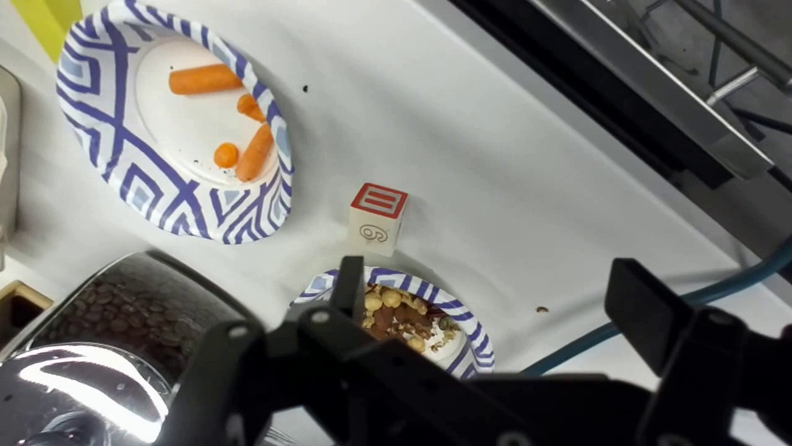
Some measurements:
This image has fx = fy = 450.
In this photo, the way the block at (376, 222) must go, left or right, to reach the carrot plate at (179, 133) is left.
Horizontal move in the image needed to bring the carrot plate at (179, 133) to the nut plate at (461, 319): right.
Toward the block at (376, 222), the carrot plate at (179, 133) must move in the image in this vertical direction: down.
